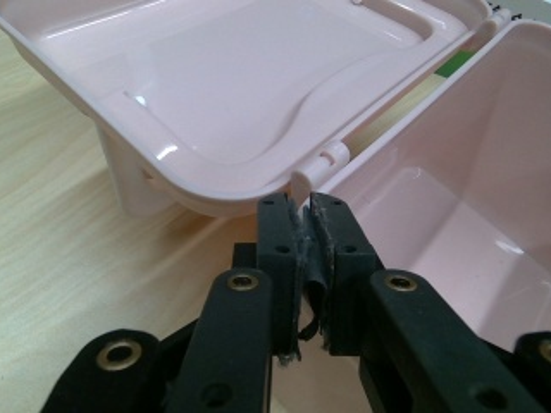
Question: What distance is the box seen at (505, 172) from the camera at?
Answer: 10.2 inches

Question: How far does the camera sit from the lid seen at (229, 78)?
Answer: 7.1 inches

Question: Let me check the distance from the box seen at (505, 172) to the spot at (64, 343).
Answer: 11.5 inches

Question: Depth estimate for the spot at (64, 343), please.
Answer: 7.3 inches

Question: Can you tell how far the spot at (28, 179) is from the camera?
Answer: 8.9 inches

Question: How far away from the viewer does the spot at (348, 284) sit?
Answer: 3.1 inches

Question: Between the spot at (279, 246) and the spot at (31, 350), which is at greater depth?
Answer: the spot at (31, 350)

